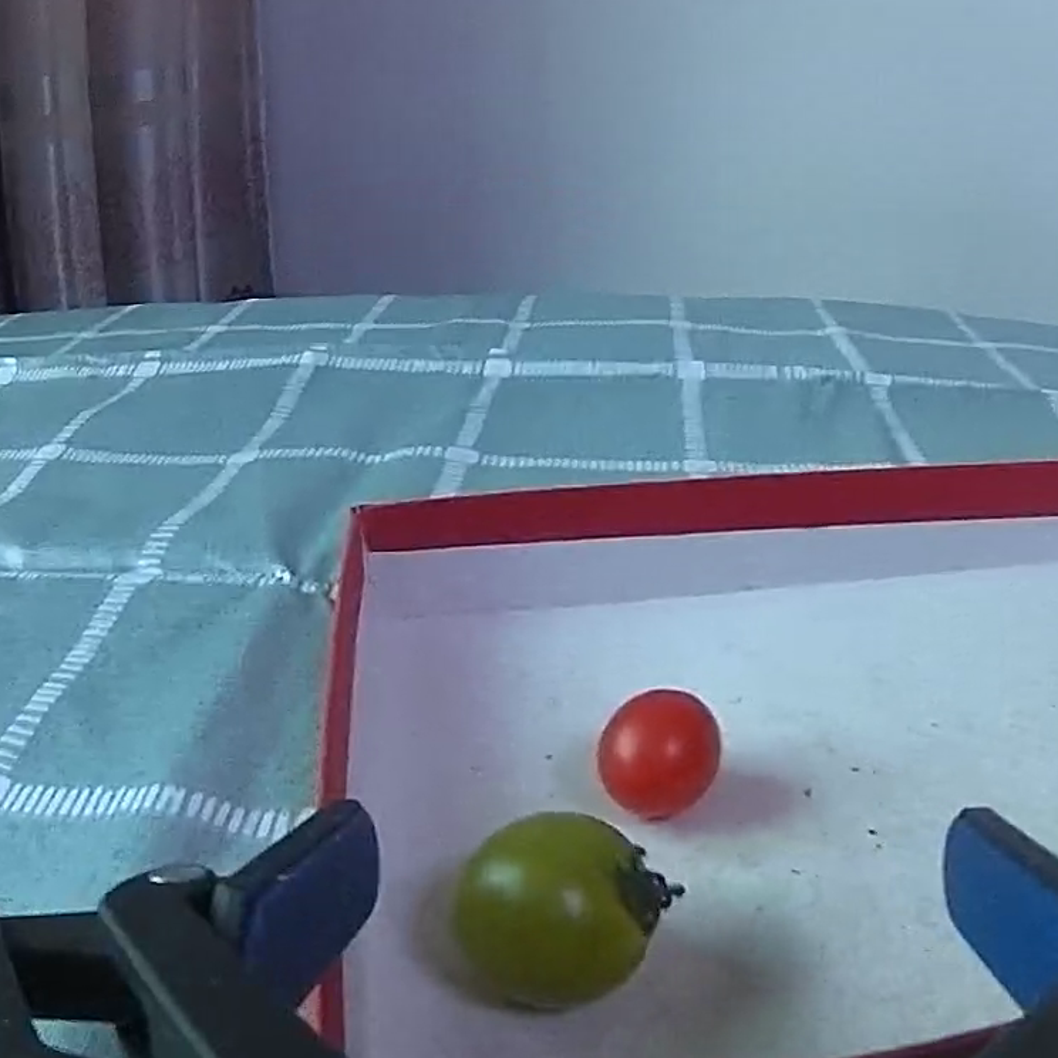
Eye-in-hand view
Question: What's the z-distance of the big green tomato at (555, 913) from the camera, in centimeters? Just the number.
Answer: 16.5

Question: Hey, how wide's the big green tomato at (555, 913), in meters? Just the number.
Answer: 0.034

